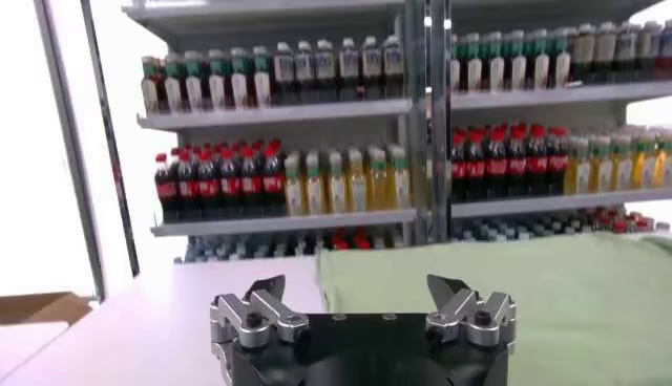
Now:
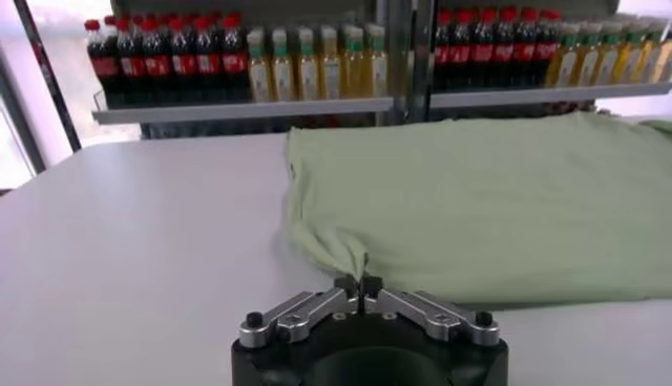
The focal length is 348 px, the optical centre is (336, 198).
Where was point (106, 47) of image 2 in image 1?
[169, 174]
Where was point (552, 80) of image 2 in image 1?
[571, 188]
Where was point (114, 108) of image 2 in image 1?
[169, 223]
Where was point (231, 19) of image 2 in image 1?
[272, 147]
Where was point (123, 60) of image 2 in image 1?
[181, 184]
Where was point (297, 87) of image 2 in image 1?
[328, 202]
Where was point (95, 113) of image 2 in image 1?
[152, 228]
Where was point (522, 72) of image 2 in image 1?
[539, 182]
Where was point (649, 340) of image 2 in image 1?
out of view
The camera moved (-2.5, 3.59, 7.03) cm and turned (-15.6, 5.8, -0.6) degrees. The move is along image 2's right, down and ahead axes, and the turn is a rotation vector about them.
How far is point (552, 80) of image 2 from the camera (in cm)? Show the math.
In image 1: (571, 188)
Lens distortion: small
Corrected for the turn = (571, 188) rotated by (15.6, -5.8, 0.6) degrees = (532, 96)
Shift in x = 532 − 552 = -20 px
Pixels from centre = 532 − 336 = 196 px
Depth = (focal length × move right − pixels from centre × move ahead) ÷ shift = (348 × (-2.5) − 196 × 7.03) ÷ (-20) = (-870 − 1377.88) ÷ (-20) = -2247.88 ÷ (-20) = 112.4 cm
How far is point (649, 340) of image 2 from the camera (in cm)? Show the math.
In image 1: out of view, so can't triangulate
Depth by eye ≈ 21.6 cm
